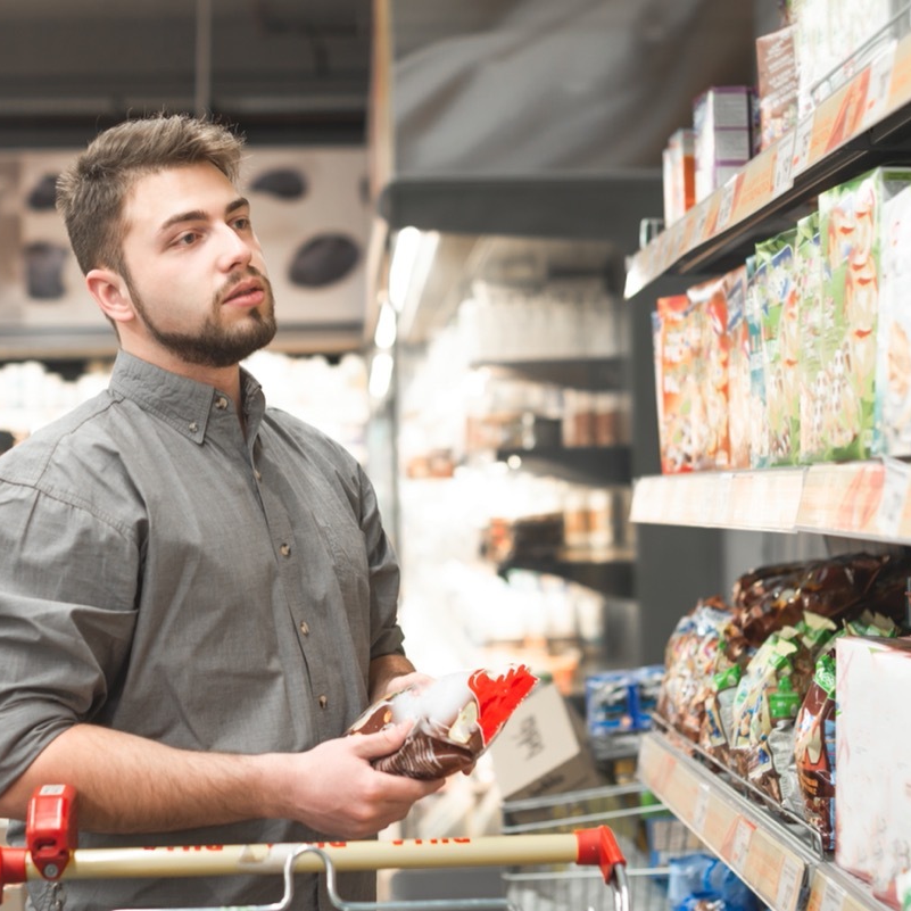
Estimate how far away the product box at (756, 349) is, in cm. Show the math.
Edges: (755, 255), (758, 468)
Physical span: about 27.8 cm
Span in the image = sqrt((758 - 755)^2 + (468 - 255)^2) = 213 px
Focal length: about 1330 px
Distance from the camera = focal length * physical span / span in the image = 1330 * 27.8 / 213 = 173.6 cm
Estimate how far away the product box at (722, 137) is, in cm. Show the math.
Edges: (712, 87), (715, 191)
Physical span: about 15.6 cm
Span in the image = sqrt((715 - 712)^2 + (191 - 87)^2) = 104 px
Distance from the camera = focal length * physical span / span in the image = 1330 * 15.6 / 104 = 199.5 cm
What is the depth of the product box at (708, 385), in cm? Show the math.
Edges: (706, 283), (715, 469)
Physical span: about 27.7 cm
Span in the image = sqrt((715 - 706)^2 + (469 - 283)^2) = 186 px
Distance from the camera = focal length * physical span / span in the image = 1330 * 27.7 / 186 = 198.1 cm
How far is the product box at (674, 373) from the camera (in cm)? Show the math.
Edges: (671, 295), (678, 472)
Physical span: about 29.0 cm
Span in the image = sqrt((678 - 671)^2 + (472 - 295)^2) = 177 px
Distance from the camera = focal length * physical span / span in the image = 1330 * 29.0 / 177 = 217.9 cm
